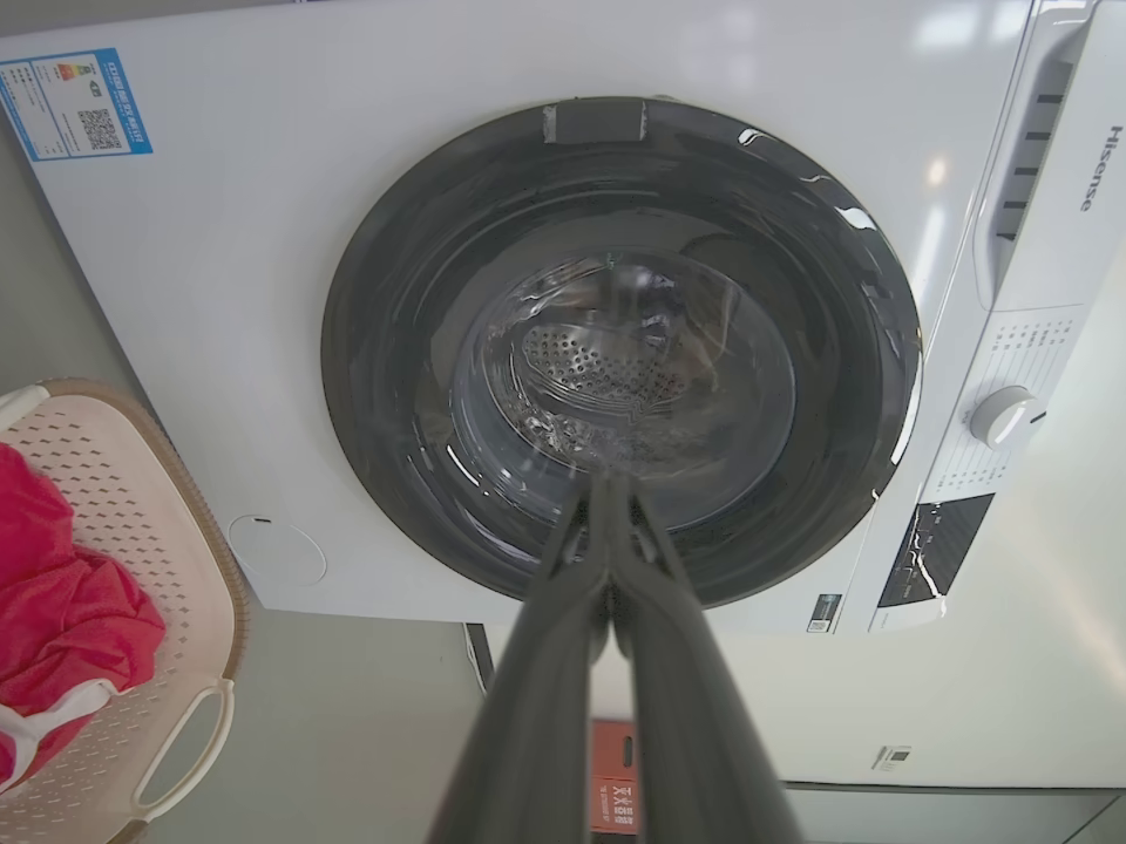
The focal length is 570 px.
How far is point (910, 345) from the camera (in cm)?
44.2
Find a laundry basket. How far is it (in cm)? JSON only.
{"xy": [82, 431], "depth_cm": 38.0}
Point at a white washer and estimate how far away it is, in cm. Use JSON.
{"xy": [280, 103], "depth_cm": 36.7}
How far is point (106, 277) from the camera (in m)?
0.446
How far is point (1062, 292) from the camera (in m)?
0.452
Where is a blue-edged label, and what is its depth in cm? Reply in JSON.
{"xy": [67, 92], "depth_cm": 36.7}
